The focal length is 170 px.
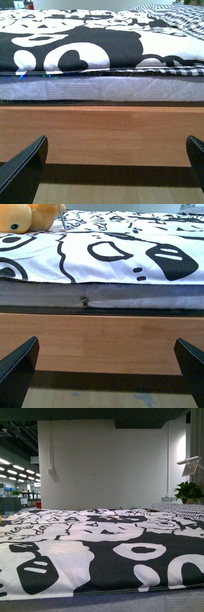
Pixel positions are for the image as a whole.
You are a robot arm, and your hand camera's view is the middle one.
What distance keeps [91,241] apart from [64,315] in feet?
0.465

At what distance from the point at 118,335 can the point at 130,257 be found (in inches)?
5.61

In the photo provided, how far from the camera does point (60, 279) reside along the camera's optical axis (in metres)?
0.258

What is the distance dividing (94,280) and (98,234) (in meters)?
0.142

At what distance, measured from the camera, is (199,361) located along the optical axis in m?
0.082

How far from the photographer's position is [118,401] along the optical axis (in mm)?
588

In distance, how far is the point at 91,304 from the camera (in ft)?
0.957

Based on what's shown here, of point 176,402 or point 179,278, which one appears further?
point 176,402

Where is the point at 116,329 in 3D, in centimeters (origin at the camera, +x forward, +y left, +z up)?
(31.1, -2.5, -4.2)

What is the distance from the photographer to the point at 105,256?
0.867 ft

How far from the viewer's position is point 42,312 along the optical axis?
0.296m

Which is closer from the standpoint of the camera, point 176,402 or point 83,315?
point 83,315

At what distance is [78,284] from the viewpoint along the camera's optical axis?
0.269 m

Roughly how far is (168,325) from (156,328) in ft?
0.069

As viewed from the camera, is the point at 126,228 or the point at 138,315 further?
the point at 126,228

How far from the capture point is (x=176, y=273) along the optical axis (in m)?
0.261

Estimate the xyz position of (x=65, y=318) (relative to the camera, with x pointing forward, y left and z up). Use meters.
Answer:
(0.297, 0.065, -0.021)
